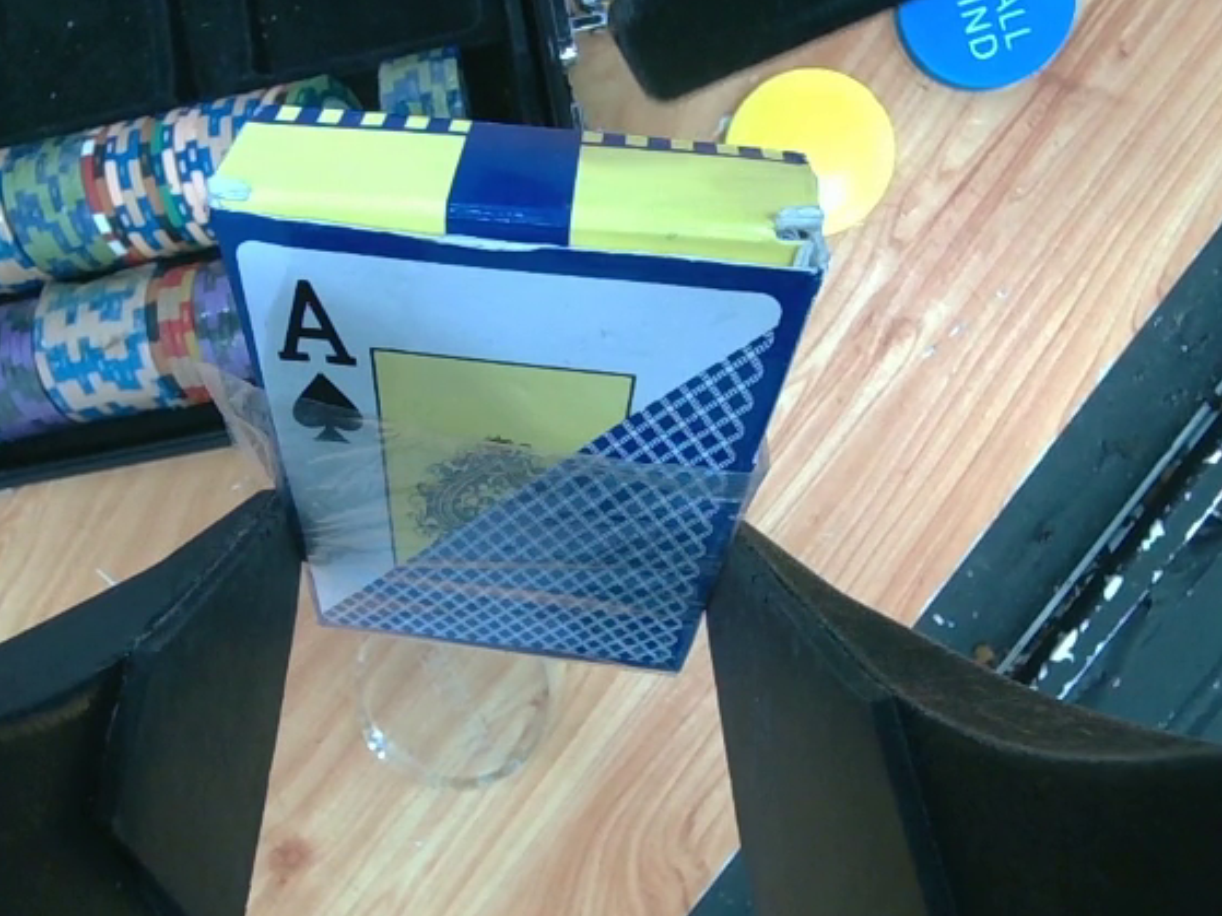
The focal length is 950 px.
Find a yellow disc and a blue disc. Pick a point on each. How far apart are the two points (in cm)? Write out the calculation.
Yellow disc: at (814, 114), depth ≈ 27.9 cm
Blue disc: at (982, 27), depth ≈ 27.3 cm
Gap in the image plane ≈ 5.3 cm
Depth gap = 27.9 − 27.3 = 0.6 cm
Straight-line distance = √(gap in the image plane² + depth gap²) = √(5.3² + 0.6²) = 5.3 cm
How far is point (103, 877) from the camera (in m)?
0.076
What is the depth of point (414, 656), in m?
0.301
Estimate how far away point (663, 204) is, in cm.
9.5
